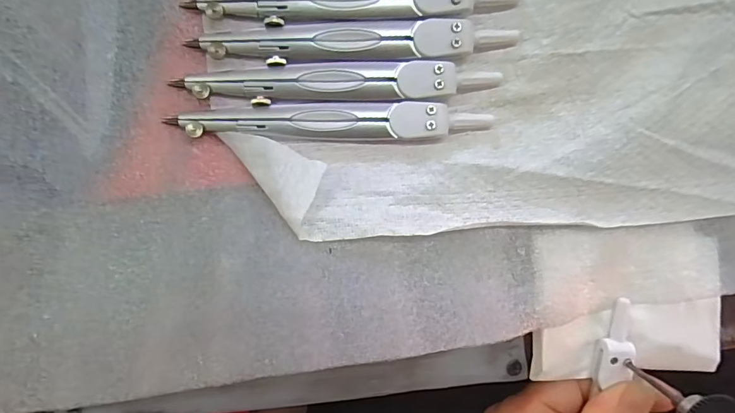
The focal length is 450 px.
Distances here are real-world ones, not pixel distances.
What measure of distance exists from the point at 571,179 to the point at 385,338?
0.331ft

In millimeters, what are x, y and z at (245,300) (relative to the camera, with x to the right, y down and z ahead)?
(-43, 33, 158)

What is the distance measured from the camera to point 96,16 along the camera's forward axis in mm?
178

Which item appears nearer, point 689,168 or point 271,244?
point 271,244

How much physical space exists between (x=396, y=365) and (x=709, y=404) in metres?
0.112

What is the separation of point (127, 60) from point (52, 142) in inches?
1.77

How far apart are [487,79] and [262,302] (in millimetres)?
123

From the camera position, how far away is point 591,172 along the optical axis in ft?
0.610

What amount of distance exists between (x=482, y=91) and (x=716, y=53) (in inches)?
3.97

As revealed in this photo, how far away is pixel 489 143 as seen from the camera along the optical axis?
0.186 m

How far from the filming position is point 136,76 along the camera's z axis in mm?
181

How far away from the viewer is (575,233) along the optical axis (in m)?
0.192

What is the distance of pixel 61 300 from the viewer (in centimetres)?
17.7

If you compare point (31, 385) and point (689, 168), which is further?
point (689, 168)

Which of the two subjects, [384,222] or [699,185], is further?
[699,185]

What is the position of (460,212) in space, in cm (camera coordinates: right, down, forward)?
(3.7, 0.2, 18.0)

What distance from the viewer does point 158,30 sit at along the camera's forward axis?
18.0cm

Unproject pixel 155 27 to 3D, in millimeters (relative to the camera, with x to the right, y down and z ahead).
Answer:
(-85, -72, 180)

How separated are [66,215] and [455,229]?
155 mm

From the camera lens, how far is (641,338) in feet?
0.653

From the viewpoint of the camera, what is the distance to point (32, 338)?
0.565 feet
